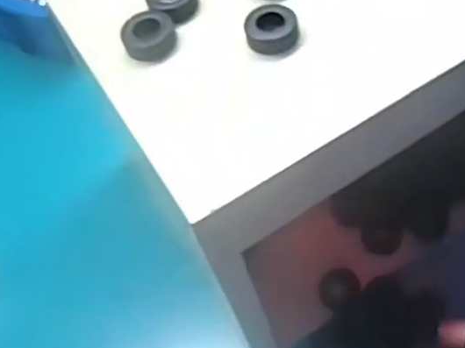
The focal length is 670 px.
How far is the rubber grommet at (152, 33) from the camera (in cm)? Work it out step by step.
Opposite edges: (120, 36), (176, 36)
Real size ≈ 4.0 cm
Size in the image = 176 - 120 = 56 px
Depth = focal length × real size / size in the image = 670 × 4.0 / 56 = 47.9 cm
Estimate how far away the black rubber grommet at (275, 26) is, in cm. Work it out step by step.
Opposite edges: (244, 29), (298, 29)
Real size ≈ 3.9 cm
Size in the image = 298 - 244 = 54 px
Depth = focal length × real size / size in the image = 670 × 3.9 / 54 = 48.4 cm
